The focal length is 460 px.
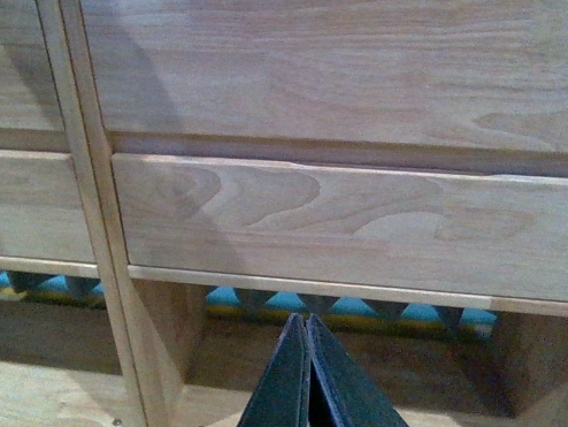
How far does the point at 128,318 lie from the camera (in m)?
0.572

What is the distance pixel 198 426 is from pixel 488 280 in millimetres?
543

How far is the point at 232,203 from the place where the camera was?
46.3 cm

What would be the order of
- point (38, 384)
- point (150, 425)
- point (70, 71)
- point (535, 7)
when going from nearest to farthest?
1. point (535, 7)
2. point (70, 71)
3. point (150, 425)
4. point (38, 384)

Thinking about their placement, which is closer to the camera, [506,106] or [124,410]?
[506,106]

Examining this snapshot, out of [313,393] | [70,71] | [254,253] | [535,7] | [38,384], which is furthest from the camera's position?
[38,384]

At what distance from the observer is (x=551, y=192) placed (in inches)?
16.72

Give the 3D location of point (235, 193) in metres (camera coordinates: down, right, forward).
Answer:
(-0.019, -0.049, 0.457)

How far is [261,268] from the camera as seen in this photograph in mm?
503

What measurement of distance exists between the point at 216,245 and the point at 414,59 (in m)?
0.266

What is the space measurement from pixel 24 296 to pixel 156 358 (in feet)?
1.911

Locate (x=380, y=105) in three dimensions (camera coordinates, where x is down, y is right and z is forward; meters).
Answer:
(-0.092, 0.081, 0.396)

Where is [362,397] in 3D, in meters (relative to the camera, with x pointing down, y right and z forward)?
(0.029, 0.013, 0.073)

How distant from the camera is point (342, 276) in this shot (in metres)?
0.497

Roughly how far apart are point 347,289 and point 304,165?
15.3 centimetres

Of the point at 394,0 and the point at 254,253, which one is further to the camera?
the point at 254,253

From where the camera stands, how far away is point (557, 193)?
0.425 metres

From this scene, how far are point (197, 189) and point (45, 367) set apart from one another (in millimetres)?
638

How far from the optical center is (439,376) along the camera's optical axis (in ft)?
2.884

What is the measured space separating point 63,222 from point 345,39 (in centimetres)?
35.4

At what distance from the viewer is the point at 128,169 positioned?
0.456m

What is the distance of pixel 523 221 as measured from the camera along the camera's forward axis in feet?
1.451
